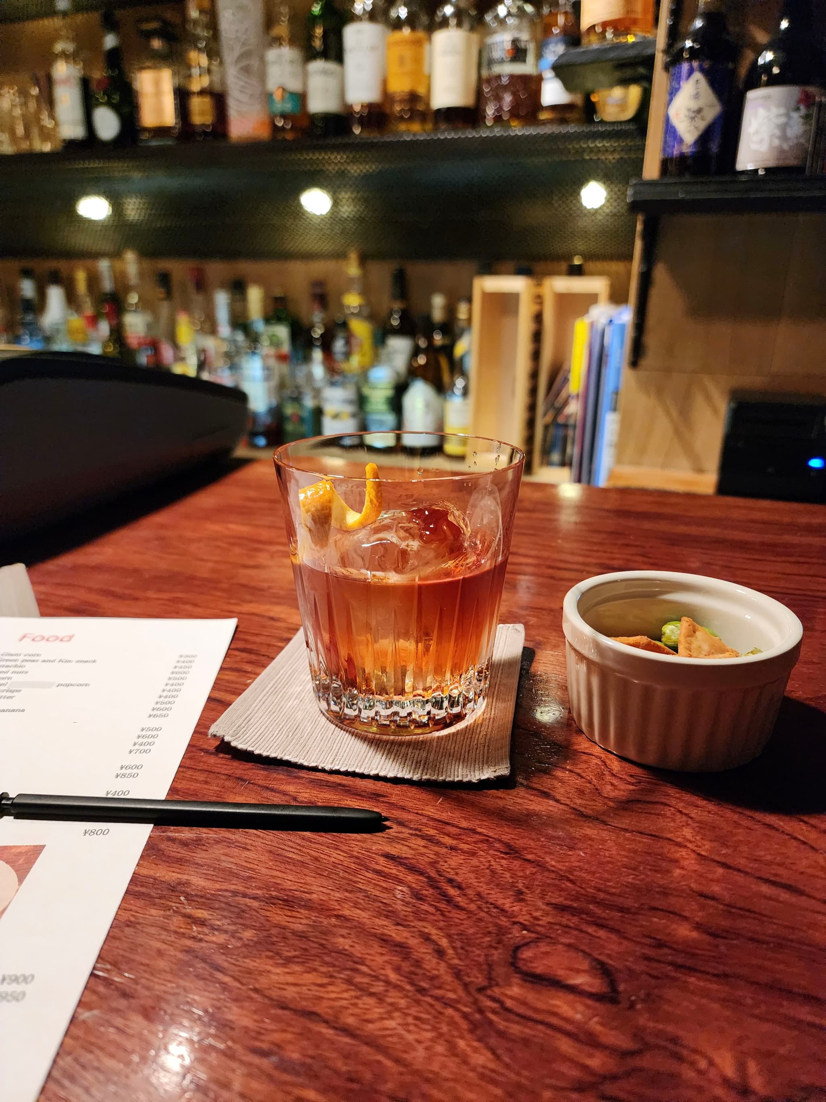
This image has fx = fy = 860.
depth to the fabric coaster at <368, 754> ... 11 in
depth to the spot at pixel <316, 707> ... 12 in
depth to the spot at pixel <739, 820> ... 10 in
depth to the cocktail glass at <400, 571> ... 12 in
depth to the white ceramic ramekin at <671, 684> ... 11 in
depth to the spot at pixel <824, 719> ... 12 in
